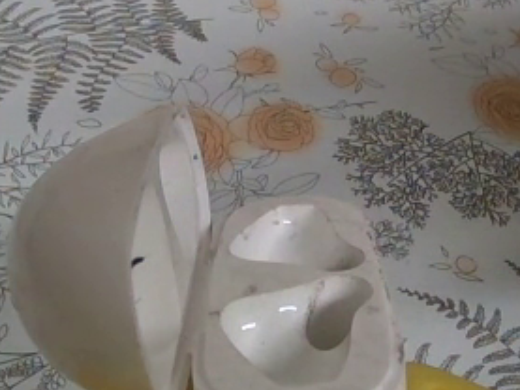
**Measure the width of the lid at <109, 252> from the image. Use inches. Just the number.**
0.8

